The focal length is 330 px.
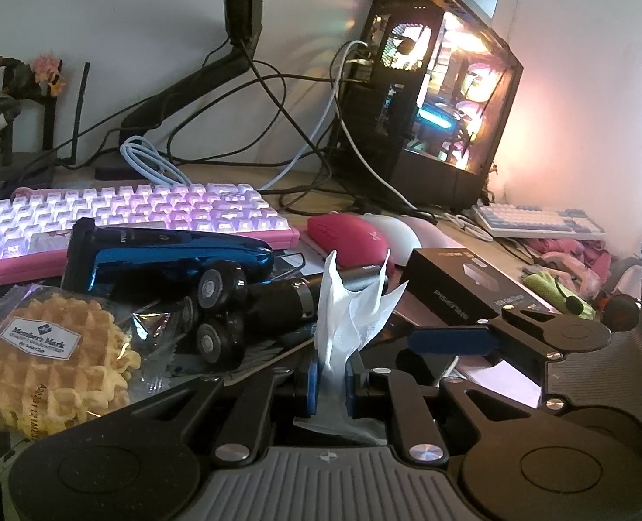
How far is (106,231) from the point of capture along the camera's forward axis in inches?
6.54

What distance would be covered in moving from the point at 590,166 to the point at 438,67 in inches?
22.51

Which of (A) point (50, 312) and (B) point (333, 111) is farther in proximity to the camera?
(B) point (333, 111)

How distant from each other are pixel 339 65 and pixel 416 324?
0.50 m

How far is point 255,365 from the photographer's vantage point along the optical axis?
0.17 metres

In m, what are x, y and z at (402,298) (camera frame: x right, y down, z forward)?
(0.076, 0.035, 0.295)

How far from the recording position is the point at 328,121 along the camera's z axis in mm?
604

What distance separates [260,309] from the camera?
0.18m

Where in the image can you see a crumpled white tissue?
(347, 313)

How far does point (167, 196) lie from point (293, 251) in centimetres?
13.6

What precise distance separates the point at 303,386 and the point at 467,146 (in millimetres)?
776

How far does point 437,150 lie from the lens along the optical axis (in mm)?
652

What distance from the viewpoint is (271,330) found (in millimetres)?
182

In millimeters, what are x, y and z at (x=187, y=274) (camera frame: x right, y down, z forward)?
(-84, 8, 193)

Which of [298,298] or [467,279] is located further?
[467,279]

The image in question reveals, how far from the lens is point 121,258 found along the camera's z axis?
0.17 m

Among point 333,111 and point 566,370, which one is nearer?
point 566,370

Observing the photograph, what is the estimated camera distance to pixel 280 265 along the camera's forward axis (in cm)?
28.7
